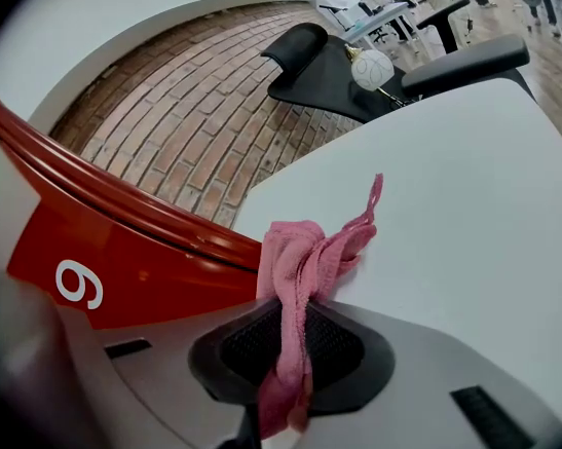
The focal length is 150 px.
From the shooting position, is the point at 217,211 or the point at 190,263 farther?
the point at 217,211

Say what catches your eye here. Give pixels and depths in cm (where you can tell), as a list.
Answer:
- table (463, 187)
- pink cloth (303, 259): 10.5 cm

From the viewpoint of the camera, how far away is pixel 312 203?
19.5 cm

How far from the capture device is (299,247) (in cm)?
10.6

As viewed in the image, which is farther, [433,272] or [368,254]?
[368,254]

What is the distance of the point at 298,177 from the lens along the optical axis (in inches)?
10.19

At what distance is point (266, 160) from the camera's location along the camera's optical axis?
1.783 ft

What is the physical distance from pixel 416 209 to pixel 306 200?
13.8 centimetres

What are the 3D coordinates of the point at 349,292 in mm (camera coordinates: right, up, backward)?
(54, -55, -111)

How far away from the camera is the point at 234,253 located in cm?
10.3

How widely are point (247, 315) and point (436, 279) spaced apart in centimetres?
11.3

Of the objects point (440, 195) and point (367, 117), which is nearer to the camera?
point (440, 195)

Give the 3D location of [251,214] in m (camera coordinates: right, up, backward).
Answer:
(-0.074, 0.025, -0.384)

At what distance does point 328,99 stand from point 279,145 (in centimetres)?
25.0

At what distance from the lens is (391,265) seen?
0.301 feet

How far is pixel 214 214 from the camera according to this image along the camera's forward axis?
0.447 metres

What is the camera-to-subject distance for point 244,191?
0.498 m

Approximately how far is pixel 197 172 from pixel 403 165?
48.7cm
